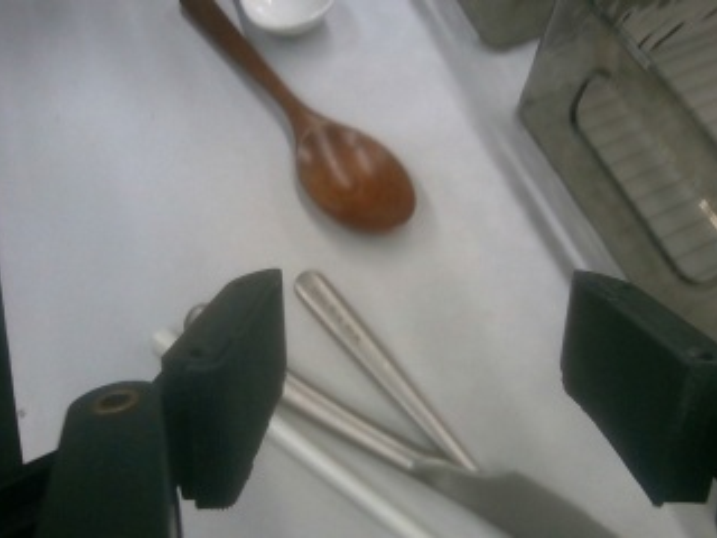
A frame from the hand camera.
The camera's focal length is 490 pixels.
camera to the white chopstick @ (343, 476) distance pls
180 mm
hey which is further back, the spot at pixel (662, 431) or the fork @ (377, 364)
The fork @ (377, 364)
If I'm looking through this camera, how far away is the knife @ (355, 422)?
183 mm
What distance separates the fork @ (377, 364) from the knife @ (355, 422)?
24 mm
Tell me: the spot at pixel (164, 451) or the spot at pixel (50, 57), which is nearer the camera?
The spot at pixel (164, 451)
